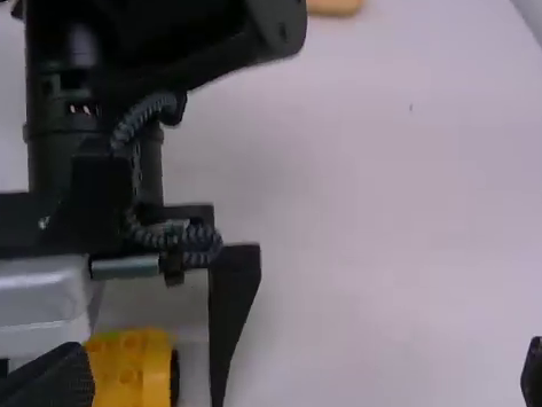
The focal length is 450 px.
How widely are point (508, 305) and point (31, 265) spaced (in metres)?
0.272

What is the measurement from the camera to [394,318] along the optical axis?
0.267 m

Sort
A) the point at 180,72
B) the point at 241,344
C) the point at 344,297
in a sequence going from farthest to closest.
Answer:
1. the point at 344,297
2. the point at 241,344
3. the point at 180,72

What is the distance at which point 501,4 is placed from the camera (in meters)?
0.499

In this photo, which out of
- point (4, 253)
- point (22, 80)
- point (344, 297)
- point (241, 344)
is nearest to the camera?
point (4, 253)

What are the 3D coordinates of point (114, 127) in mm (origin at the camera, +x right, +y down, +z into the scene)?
(-56, -27, 166)

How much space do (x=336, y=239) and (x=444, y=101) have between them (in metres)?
0.183

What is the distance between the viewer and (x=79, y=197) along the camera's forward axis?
0.442ft

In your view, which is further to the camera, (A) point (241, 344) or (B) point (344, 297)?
(B) point (344, 297)

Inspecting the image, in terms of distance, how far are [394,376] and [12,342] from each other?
0.629ft

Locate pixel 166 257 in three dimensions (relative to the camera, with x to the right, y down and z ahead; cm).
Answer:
(-3.7, 1.9, 16.2)

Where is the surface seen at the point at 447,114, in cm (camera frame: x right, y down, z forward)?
(15.2, -7.7, 37.6)

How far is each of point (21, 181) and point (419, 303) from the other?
260mm

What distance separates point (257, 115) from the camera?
346mm

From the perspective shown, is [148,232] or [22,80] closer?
[148,232]

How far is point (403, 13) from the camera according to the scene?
1.498 feet

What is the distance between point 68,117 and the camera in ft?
0.540

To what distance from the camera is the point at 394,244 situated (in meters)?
0.296

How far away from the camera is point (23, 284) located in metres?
0.124

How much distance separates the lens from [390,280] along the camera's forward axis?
0.280 meters

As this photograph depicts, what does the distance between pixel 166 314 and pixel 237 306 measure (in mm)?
74

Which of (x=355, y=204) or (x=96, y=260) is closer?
(x=96, y=260)

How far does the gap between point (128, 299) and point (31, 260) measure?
0.134 metres
